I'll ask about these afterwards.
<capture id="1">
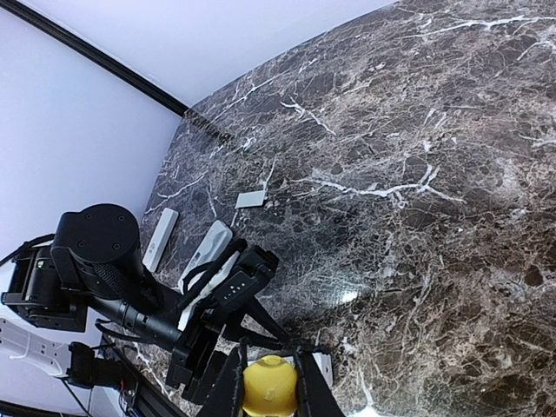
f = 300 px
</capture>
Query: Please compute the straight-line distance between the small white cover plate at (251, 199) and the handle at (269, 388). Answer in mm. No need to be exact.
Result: 382mm
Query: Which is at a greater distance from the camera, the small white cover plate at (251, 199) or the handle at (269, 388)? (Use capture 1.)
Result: the small white cover plate
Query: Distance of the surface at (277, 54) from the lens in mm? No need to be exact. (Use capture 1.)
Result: 634mm
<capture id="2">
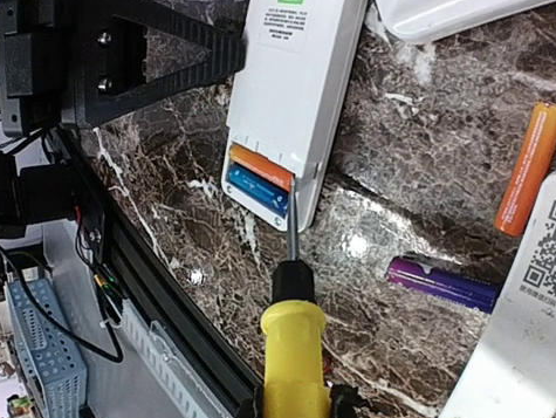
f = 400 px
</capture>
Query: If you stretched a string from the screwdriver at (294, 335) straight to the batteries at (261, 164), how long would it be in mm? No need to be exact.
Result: 92mm
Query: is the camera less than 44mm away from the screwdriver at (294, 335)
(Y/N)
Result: N
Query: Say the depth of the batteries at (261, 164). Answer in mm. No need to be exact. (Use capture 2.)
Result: 176mm
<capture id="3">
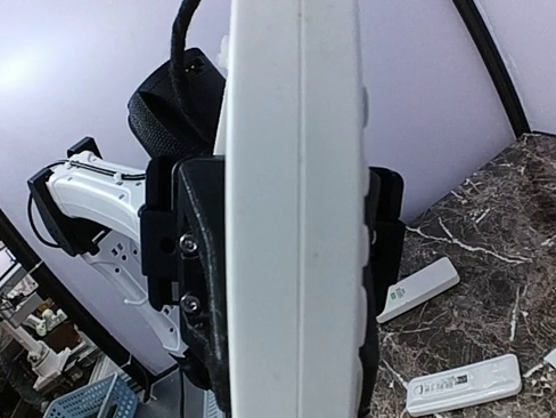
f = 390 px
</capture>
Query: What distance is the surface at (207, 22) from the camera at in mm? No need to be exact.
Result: 614mm
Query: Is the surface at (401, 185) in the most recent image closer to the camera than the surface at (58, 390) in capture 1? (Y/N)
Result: Y
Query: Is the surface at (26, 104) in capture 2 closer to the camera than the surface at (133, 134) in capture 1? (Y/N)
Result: Y
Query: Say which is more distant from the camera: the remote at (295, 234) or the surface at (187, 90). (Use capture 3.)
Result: the surface at (187, 90)
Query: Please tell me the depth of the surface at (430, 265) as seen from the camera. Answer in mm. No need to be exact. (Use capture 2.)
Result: 142mm
